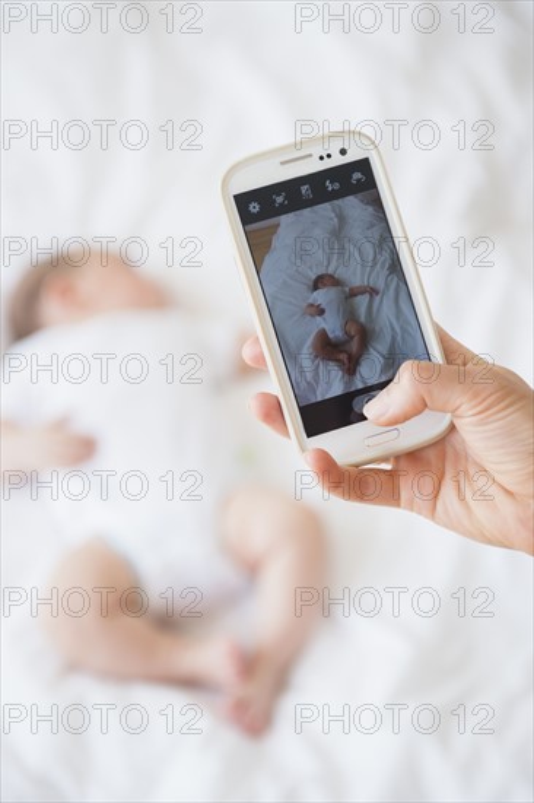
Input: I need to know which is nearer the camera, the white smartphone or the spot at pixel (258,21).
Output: the white smartphone
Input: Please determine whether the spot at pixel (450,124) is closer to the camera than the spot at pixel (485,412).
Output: no
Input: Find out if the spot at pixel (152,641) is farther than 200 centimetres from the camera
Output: no
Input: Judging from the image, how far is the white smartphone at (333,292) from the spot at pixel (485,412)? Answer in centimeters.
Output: 8.2 centimetres
